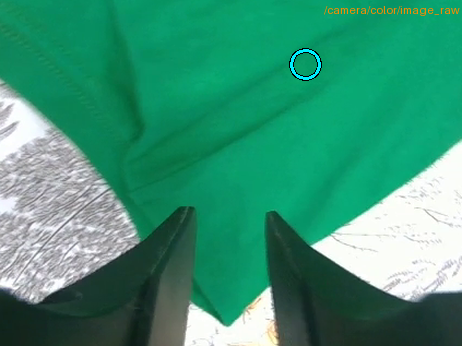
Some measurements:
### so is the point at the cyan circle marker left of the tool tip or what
No

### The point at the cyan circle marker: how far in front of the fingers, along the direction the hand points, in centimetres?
About 7.1 centimeters

